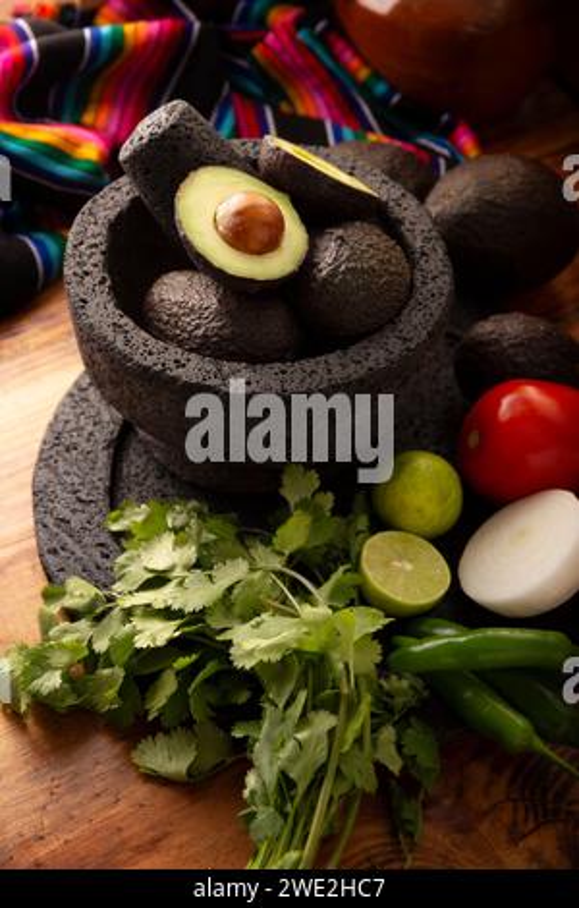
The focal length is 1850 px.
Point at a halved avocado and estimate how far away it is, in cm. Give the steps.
Position in the image: (240, 228)
Opposite edges: (182, 184), (296, 271)
Span in pixels = √((296 - 182)² + (271 - 184)²) = 143 px
True span ≈ 7.3 cm
Depth = focal length · true span / span in pixels = 1850 · 7.3 / 143 = 94.4 cm
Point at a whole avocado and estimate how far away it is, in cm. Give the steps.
Position in the image: (219, 319)
Opposite edges: (145, 298), (298, 340)
Span in pixels = √((298 - 145)² + (340 - 298)²) = 159 px
True span ≈ 8.3 cm
Depth = focal length · true span / span in pixels = 1850 · 8.3 / 159 = 96.6 cm
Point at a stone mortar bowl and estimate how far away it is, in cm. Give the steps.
Position in the image: (178, 375)
Opposite edges: (74, 321), (444, 352)
Span in pixels = √((444 - 74)² + (352 - 321)²) = 371 px
True span ≈ 19.6 cm
Depth = focal length · true span / span in pixels = 1850 · 19.6 / 371 = 97.7 cm
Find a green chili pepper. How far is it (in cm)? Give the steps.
Position in the image: (485, 652)
Opposite edges: (388, 657), (572, 644)
Span in pixels = √((572 - 388)² + (657 - 644)²) = 184 px
True span ≈ 9.3 cm
Depth = focal length · true span / span in pixels = 1850 · 9.3 / 184 = 93.5 cm
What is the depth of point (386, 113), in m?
1.313
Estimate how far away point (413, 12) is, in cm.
124.3
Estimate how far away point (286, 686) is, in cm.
90.4
